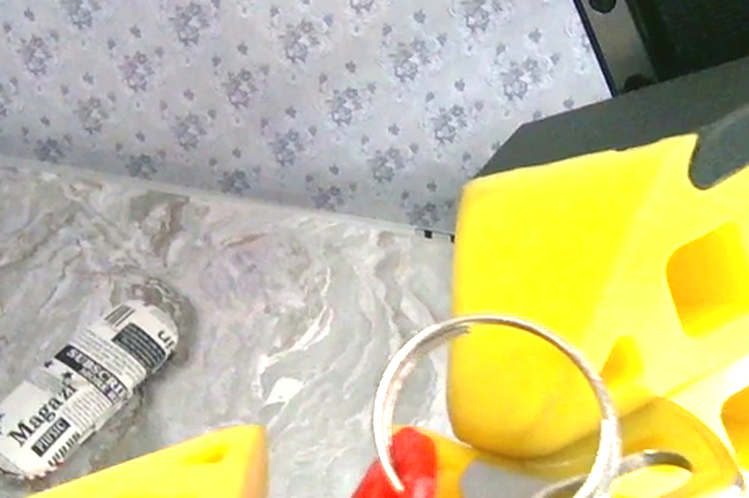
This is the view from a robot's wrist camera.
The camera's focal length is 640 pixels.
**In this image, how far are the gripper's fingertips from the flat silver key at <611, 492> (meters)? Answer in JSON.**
{"estimate_m": 0.040}

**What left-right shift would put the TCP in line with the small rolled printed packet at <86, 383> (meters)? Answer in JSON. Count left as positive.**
{"left_m": 0.170}

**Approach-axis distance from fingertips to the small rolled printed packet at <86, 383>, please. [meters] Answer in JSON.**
{"estimate_m": 0.289}

